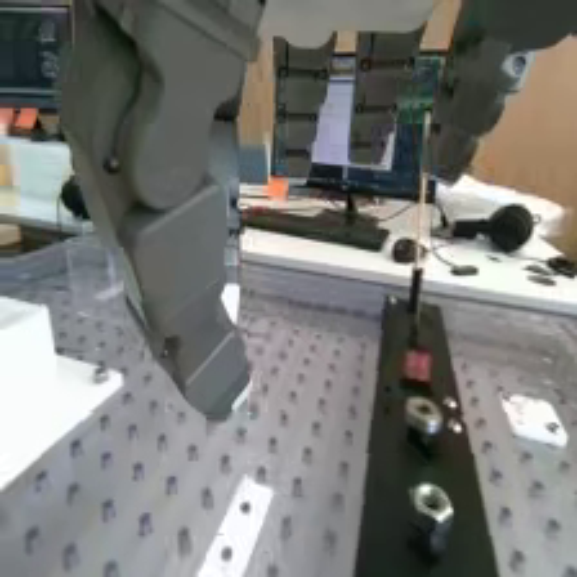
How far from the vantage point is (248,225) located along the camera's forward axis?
1065 mm

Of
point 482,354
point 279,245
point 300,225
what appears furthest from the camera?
point 300,225

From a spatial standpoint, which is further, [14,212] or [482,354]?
[14,212]

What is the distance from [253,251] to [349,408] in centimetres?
62.1

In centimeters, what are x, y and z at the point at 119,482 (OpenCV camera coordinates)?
(-10.5, 9.0, 21.3)

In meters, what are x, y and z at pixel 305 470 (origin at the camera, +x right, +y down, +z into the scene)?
(0.009, 0.090, 0.231)

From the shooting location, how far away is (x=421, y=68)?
1019 millimetres

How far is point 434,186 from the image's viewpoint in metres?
1.03

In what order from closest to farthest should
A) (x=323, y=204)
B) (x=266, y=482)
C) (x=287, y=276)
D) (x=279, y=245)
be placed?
1. (x=266, y=482)
2. (x=287, y=276)
3. (x=279, y=245)
4. (x=323, y=204)

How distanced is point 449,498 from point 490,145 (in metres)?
2.54

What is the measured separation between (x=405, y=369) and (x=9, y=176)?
4.661ft

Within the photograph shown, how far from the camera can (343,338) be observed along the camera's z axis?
0.38 metres

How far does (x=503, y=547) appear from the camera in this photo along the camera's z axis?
194 mm

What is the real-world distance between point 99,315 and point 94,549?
0.25 m

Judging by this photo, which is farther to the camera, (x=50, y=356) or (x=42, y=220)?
(x=42, y=220)

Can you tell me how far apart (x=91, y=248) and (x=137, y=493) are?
26.3 centimetres

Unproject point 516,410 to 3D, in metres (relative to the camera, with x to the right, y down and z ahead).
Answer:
(0.180, 0.075, 0.282)

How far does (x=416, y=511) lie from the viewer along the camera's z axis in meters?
0.18

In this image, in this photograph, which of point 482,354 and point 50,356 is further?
point 482,354

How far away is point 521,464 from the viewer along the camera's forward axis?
0.24 metres

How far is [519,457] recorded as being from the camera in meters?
0.25

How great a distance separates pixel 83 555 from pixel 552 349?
44.7 centimetres

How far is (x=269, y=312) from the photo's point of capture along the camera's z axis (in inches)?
16.60
